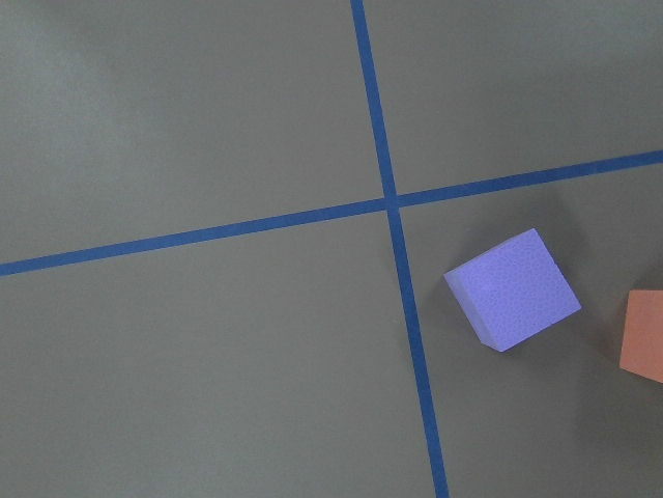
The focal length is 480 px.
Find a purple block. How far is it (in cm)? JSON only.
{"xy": [513, 289], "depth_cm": 31.8}
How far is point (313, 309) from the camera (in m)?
0.389
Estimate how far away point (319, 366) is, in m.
0.387
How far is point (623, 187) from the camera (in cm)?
37.5
